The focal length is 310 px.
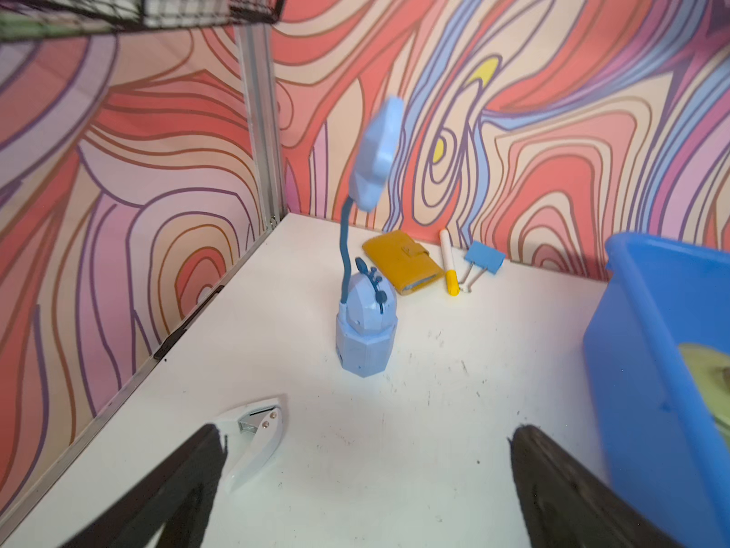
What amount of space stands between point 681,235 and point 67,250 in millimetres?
729

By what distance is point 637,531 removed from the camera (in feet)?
0.190

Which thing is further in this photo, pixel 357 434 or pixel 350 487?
pixel 357 434

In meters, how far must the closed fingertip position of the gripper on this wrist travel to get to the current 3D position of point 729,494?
0.197

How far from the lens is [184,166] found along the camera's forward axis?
36.1cm

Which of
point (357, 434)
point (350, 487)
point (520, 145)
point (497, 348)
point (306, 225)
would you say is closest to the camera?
point (350, 487)

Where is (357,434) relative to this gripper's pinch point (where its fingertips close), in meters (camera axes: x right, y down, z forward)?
(-0.007, 0.086, 0.182)

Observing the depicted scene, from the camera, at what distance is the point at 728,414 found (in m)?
0.219

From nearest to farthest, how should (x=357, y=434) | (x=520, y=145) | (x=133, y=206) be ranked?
(x=357, y=434), (x=133, y=206), (x=520, y=145)

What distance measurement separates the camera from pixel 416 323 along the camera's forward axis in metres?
0.378

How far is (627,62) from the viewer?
0.354 metres

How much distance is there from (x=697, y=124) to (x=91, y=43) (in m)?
0.635

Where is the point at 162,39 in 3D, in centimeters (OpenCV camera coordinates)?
(-20.0, -21.6, 29.9)

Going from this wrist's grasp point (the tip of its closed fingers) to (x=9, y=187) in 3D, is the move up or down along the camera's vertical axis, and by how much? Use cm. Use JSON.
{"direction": "up", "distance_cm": 10.7}

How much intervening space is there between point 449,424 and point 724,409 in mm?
197

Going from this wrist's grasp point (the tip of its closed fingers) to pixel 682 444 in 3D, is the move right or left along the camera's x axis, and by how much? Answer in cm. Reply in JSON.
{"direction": "right", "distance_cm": 18.9}

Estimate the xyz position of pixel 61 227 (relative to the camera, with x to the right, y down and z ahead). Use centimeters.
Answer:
(-25.1, -3.6, 25.3)

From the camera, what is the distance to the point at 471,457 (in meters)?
0.272

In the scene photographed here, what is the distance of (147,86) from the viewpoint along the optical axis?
29.6 cm

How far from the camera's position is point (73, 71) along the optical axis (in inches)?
9.31

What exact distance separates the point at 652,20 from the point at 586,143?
125 millimetres

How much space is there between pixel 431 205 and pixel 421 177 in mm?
47

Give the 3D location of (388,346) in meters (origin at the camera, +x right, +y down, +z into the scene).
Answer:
(0.023, 0.067, 0.304)

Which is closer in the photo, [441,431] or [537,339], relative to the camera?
[441,431]

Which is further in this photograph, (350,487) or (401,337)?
(401,337)

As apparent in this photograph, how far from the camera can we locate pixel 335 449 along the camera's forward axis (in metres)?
0.268

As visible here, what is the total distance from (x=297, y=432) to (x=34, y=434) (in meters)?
0.225
